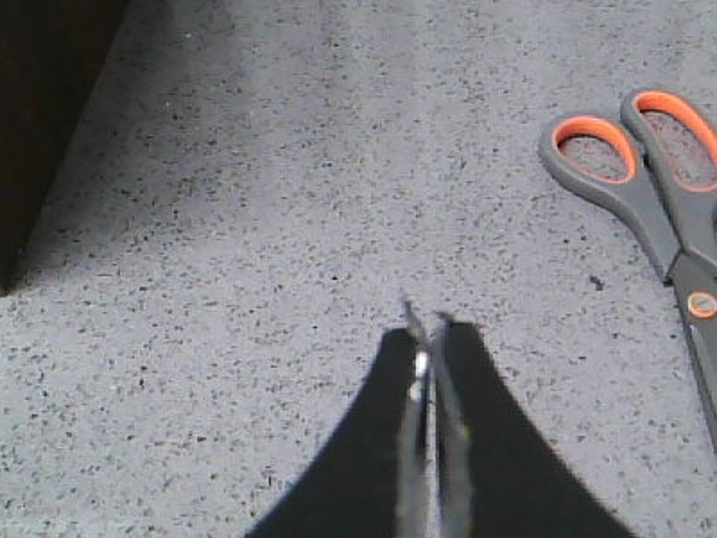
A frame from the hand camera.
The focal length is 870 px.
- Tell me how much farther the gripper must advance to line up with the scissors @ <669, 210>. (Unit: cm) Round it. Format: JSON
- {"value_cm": 22}
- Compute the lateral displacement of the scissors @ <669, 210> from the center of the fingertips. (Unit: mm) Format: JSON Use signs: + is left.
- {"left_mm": -99}
